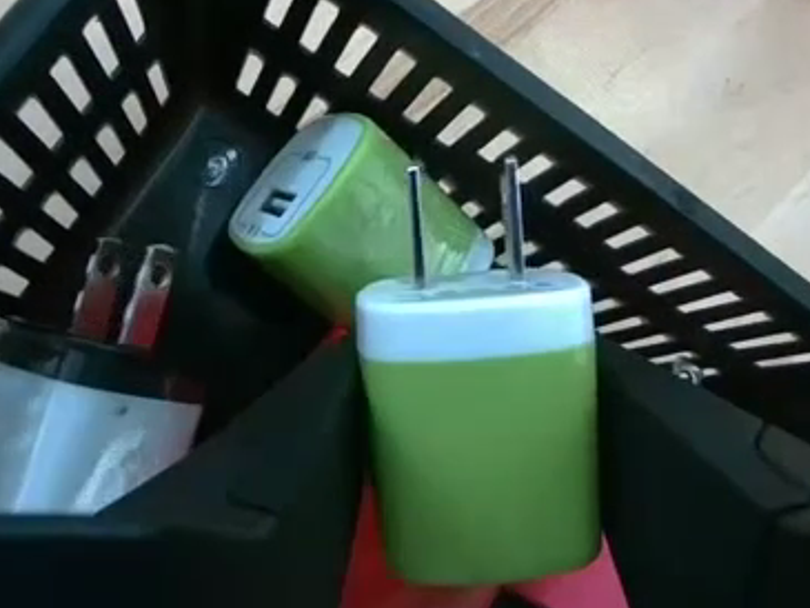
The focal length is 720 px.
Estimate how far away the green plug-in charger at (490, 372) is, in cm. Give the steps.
Real size ~ 2.7 cm
Opposite edges: (367, 387), (594, 361)
Apparent size = sqrt((594 - 367)**2 + (387 - 361)**2) = 228 px
Depth = focal length * real size / apparent size = 720 * 2.7 / 228 = 8.5 cm
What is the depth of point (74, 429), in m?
0.099
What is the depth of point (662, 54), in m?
0.184
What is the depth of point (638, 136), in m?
0.178
